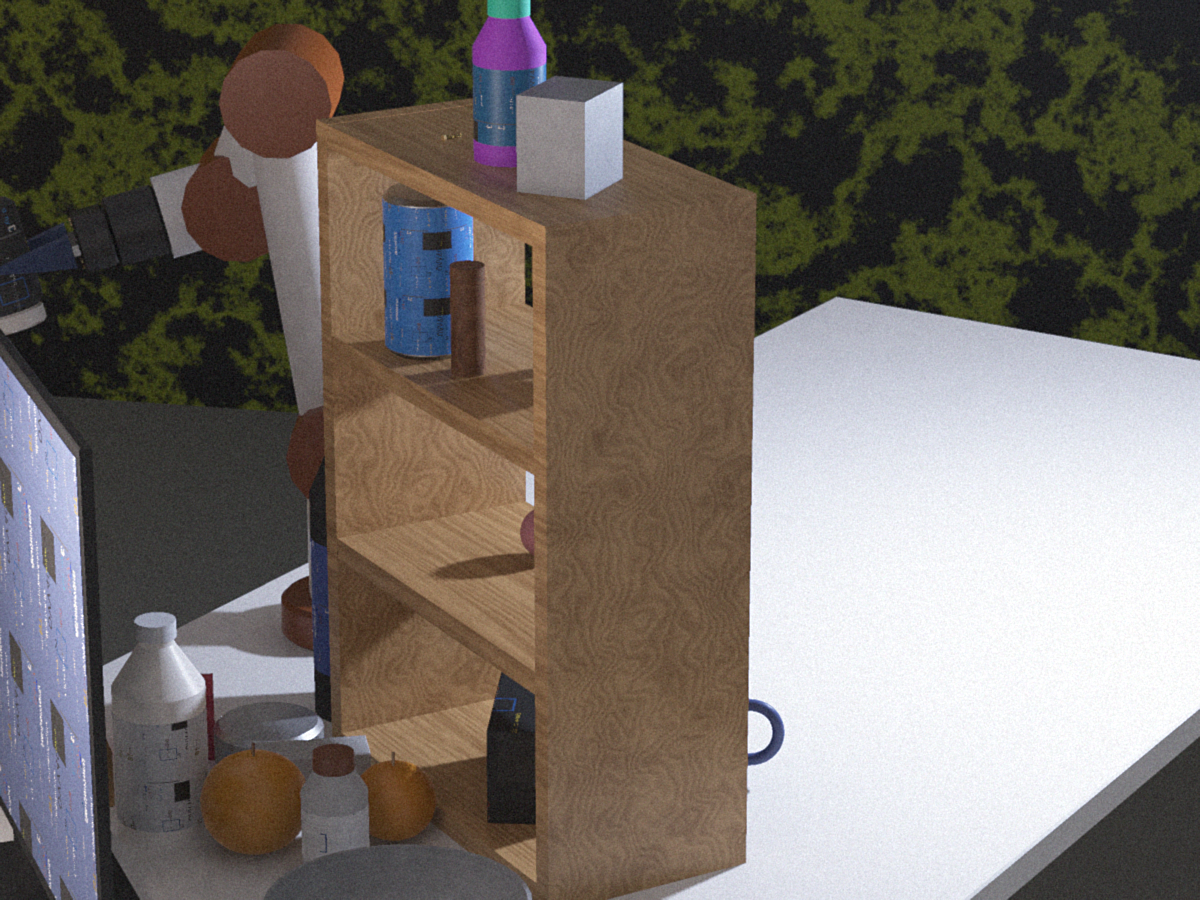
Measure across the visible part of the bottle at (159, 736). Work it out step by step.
True span ≈ 17.8 cm
Edges: (155, 612), (164, 850)
Span in pixels = sqrt((164 - 155)^2 + (850 - 612)^2) = 238 px
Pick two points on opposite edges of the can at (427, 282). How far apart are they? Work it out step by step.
True span ≈ 12.3 cm
Edges: (427, 196), (427, 360)
Span in pixels = 360 - 196 = 164 px
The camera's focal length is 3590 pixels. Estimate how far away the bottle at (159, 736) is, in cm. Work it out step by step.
Distance from the camera = focal length * true span / span in pixels = 3590 * 17.8 / 238 = 268.5 cm
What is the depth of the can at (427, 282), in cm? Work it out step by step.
Distance from the camera = focal length * true span / span in pixels = 3590 * 12.3 / 164 = 269.2 cm
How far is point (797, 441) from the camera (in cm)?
352.6
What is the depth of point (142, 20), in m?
6.103
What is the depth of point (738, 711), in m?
2.586
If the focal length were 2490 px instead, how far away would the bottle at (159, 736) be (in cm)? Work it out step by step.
Distance from the camera = focal length * true span / span in pixels = 2490 * 17.8 / 238 = 186.2 cm
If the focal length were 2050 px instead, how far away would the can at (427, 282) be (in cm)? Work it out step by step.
Distance from the camera = focal length * true span / span in pixels = 2050 * 12.3 / 164 = 153.8 cm
